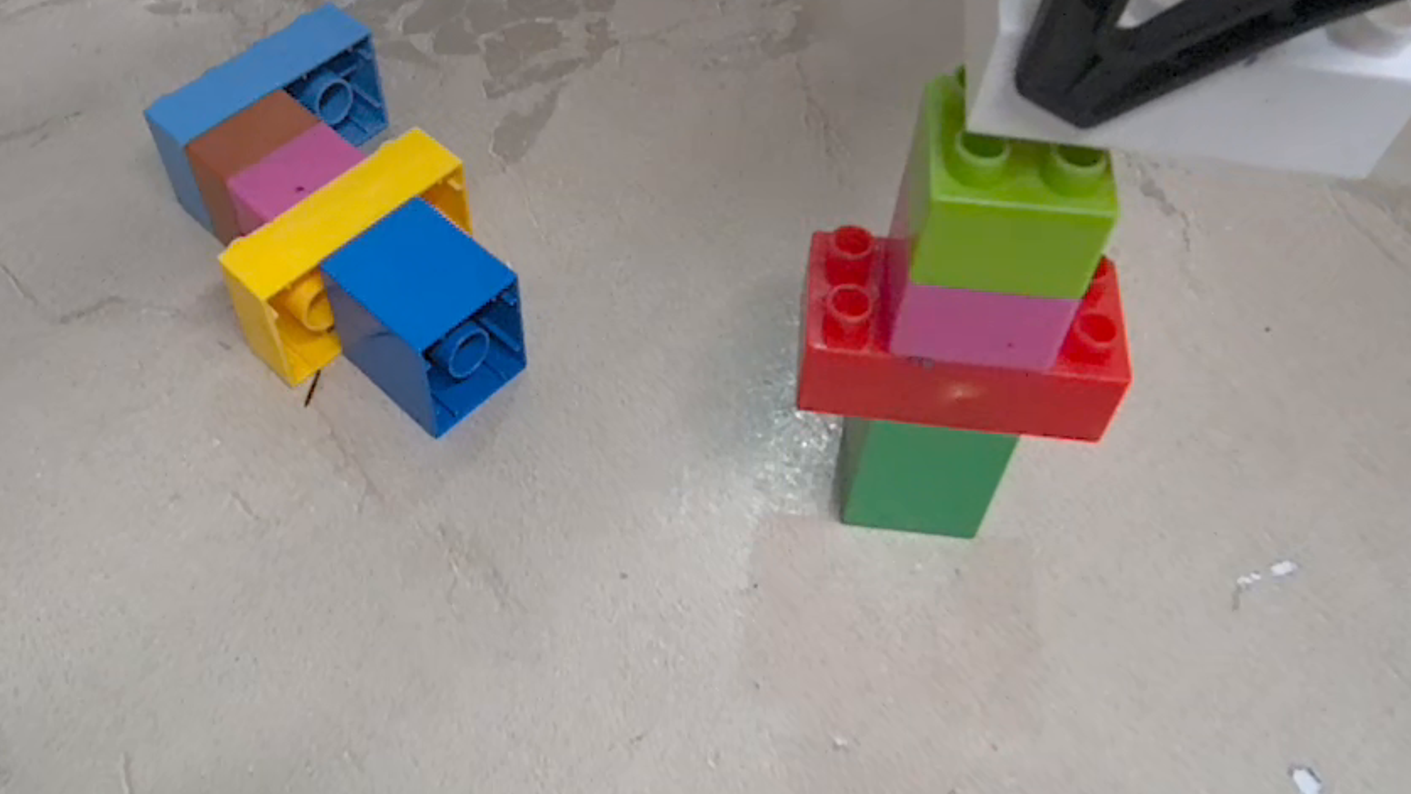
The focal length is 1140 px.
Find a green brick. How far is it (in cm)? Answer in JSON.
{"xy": [1001, 208], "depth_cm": 18.5}
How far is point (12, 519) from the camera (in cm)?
26.5
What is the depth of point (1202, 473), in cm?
27.0
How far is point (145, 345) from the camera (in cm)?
29.2
